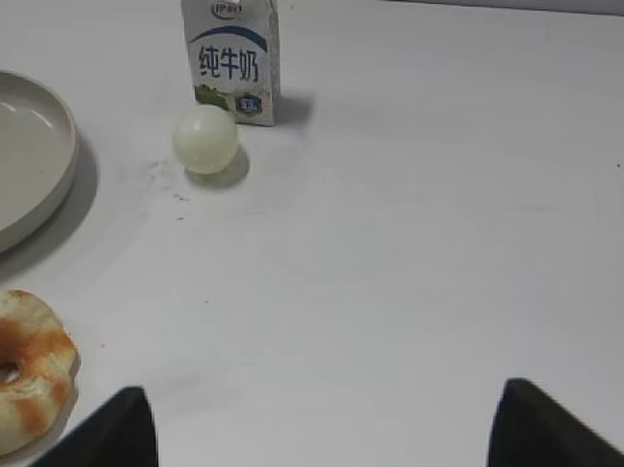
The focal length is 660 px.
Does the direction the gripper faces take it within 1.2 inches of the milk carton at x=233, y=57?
no

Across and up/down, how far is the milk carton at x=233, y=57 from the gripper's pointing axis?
left by 2.3 inches; up by 1.4 inches

